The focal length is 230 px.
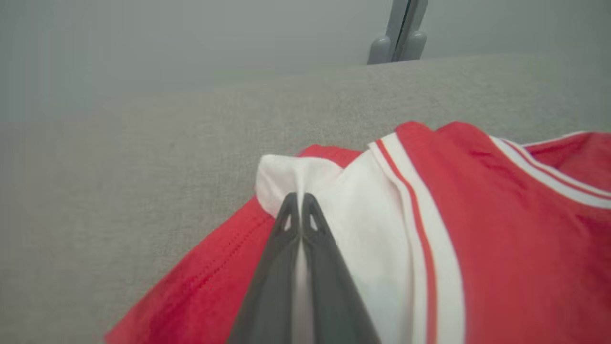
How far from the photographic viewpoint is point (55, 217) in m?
0.129

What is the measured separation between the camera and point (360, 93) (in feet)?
0.573

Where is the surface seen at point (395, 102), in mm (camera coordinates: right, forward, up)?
(63, 168, 57)

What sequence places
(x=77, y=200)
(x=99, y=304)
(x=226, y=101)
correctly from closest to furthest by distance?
(x=99, y=304) < (x=77, y=200) < (x=226, y=101)

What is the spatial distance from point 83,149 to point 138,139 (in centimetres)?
4.1

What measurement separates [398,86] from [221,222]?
159mm

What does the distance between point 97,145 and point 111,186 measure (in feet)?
0.140

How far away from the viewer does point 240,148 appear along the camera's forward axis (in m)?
0.149

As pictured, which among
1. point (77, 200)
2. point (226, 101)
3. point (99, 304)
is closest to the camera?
point (99, 304)

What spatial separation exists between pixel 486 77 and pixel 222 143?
21.0 centimetres

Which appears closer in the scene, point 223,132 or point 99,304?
point 99,304

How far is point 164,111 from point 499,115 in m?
0.242

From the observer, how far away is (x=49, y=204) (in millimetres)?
134

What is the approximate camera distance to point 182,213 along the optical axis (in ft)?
0.418

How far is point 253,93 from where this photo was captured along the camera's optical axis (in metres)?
0.180

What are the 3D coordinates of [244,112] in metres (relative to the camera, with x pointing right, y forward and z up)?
(-0.045, 0.168, 0.050)

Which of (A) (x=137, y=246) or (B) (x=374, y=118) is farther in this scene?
(B) (x=374, y=118)

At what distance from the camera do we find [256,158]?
0.145 meters

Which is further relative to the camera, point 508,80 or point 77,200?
point 508,80

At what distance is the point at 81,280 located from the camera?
0.111 m

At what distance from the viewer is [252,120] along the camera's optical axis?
0.163 meters

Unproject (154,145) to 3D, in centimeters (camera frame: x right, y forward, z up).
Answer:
(-10.2, 15.4, 2.4)

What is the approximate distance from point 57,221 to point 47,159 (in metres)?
0.060
